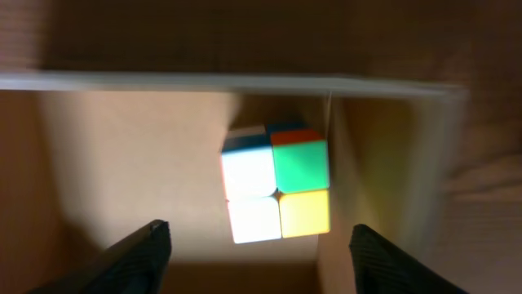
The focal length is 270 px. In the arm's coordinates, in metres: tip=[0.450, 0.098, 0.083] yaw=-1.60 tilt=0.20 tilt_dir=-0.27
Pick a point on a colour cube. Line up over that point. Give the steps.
Colour cube: at (274, 155)
Going straight down, the gripper lands at: (255, 199)
Offset right in the picture ~ 0.009 m
Offset up in the picture ~ 0.022 m
Picture right, in the arm's axes = (cos(yaw), sin(yaw)) = (cos(-1.60), sin(-1.60)) = (-0.029, -1.000)
Picture up, in the arm's axes = (-sin(yaw), cos(yaw)) = (1.000, -0.029)
Move = offset right * picture right + offset up * picture up = 0.009 * (-0.029, -1.000) + 0.022 * (1.000, -0.029) = (0.022, -0.010) m
Goal = tip + move = (0.450, 0.098) + (0.022, -0.010) = (0.472, 0.088) m
Length of the move = sqrt(0.022**2 + (-0.010)**2) = 0.024 m
Lined up already (within 0.02 m)? 0.024 >= 0.02, so no
